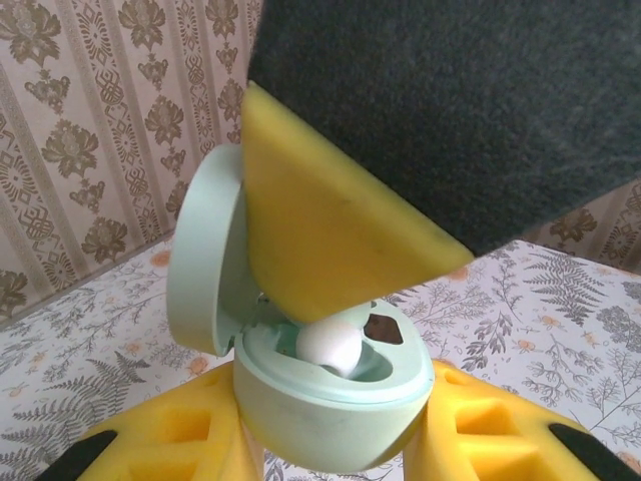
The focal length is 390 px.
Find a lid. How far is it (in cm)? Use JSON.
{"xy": [212, 288], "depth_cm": 5.8}
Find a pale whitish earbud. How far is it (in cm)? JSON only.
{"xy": [331, 343], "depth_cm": 6.6}
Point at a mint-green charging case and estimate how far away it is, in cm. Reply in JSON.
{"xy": [328, 423], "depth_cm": 6.0}
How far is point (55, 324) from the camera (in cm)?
45.4
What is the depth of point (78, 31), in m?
0.46
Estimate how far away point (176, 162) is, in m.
0.63
